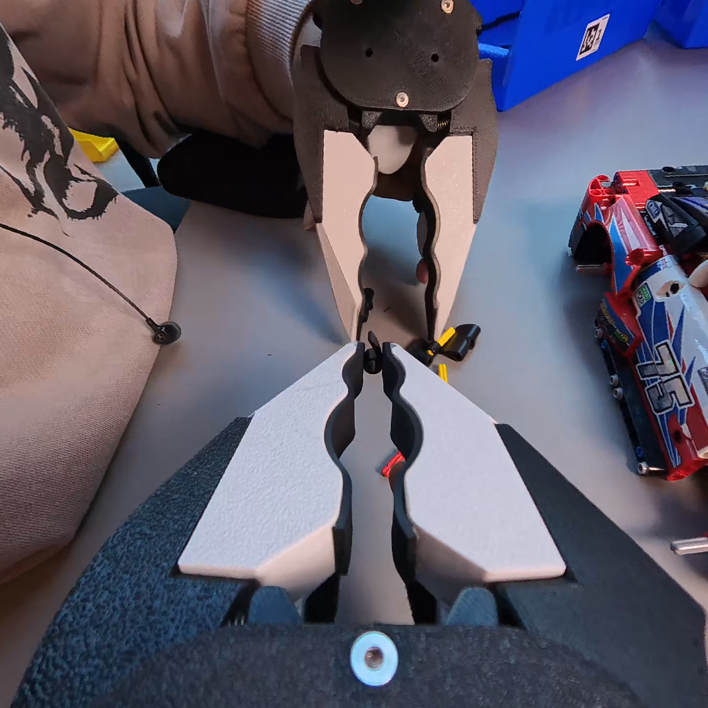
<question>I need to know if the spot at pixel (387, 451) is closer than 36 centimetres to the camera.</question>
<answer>Yep.</answer>
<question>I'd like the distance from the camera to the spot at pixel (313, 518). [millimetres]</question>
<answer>70 millimetres.</answer>
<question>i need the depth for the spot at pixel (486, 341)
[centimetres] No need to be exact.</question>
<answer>23 centimetres.</answer>
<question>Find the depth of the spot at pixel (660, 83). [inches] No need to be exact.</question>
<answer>16 inches.</answer>
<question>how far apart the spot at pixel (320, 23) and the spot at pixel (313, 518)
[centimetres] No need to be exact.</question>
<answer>21 centimetres.</answer>
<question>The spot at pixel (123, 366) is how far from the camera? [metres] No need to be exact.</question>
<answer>0.22 metres.</answer>
